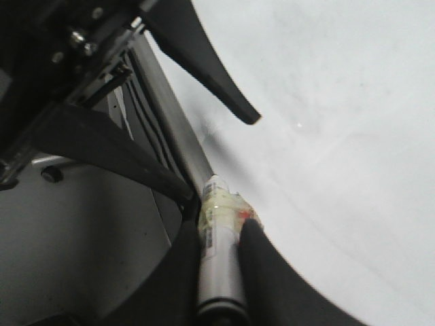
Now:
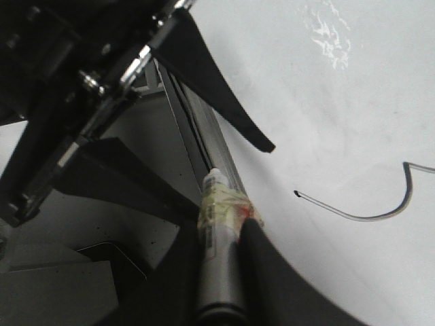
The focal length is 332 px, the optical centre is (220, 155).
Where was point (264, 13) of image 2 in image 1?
[232, 22]
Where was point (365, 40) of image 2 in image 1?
[326, 30]
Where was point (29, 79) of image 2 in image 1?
moved
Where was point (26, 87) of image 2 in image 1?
moved
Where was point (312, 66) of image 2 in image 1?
[280, 59]
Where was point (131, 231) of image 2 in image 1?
[88, 300]
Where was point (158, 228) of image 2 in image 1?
[119, 295]
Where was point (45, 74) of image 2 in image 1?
moved
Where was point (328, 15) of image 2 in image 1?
[291, 14]
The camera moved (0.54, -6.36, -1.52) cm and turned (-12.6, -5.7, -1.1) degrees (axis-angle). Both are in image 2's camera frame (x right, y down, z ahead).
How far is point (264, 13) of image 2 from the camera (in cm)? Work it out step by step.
Match in image 1: (232, 22)
Lens distortion: small
Without the rotation = (232, 22) rotated by (12.6, 5.7, 1.1) degrees = (273, -74)
Disparity in y = -74 - 13 = -87 px
Pixels from centre = -74 - 155 = -229 px
Depth = (focal length · move down - pixels from centre · move ahead) / disparity = (332 · (-6.36) - (-229) · (-1.52)) / (-87) = (-2111.52 - 348.08) / (-87) = -2459.6 / (-87) = 28.3 cm
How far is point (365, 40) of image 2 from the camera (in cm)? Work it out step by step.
Match in image 1: (326, 30)
Lens distortion: small
Without the rotation = (326, 30) rotated by (12.6, 5.7, 1.1) degrees = (383, -67)
Disparity in y = -67 - 40 = -107 px
Pixels from centre = -67 - 155 = -222 px
Depth = (focal length · move down - pixels from centre · move ahead) / disparity = (332 · (-6.36) - (-222) · (-1.52)) / (-107) = (-2111.52 - 337.44) / (-107) = -2448.96 / (-107) = 22.9 cm
